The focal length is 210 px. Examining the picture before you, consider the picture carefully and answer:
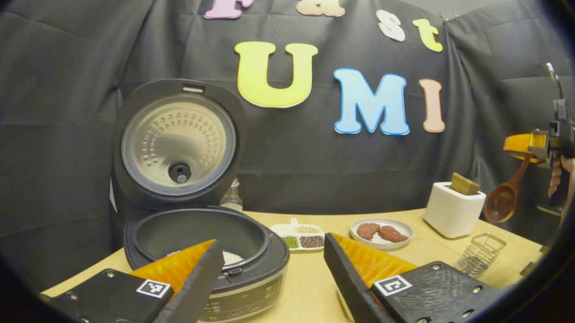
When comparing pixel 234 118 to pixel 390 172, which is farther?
pixel 390 172

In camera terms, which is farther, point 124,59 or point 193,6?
point 193,6

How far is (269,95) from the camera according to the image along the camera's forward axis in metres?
0.848

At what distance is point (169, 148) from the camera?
0.355 metres

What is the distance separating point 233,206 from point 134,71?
0.825 meters

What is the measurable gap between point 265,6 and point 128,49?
0.760 meters

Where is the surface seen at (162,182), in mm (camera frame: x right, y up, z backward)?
(-246, -55, -360)

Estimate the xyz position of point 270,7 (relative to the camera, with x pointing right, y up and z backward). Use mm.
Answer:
(-69, 908, -810)

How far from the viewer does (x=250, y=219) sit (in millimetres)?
386

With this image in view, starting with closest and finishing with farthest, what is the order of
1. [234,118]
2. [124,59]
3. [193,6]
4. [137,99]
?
[137,99] → [234,118] → [124,59] → [193,6]

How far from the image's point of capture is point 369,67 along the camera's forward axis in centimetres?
87.6

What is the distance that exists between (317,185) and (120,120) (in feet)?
2.643

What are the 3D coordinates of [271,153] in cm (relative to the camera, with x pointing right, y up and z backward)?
(-6.7, 3.5, -87.9)

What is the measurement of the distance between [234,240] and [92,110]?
771 millimetres

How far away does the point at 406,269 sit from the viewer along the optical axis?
88 mm

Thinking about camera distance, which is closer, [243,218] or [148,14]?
[243,218]

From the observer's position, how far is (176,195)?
38.5 cm

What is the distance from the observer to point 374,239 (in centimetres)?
60.7

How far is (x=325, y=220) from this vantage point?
2.647 ft

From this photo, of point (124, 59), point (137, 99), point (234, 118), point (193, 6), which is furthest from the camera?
point (193, 6)

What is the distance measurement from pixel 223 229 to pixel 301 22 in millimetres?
1062

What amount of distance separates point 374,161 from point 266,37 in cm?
84.9

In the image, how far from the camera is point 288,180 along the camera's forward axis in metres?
0.902
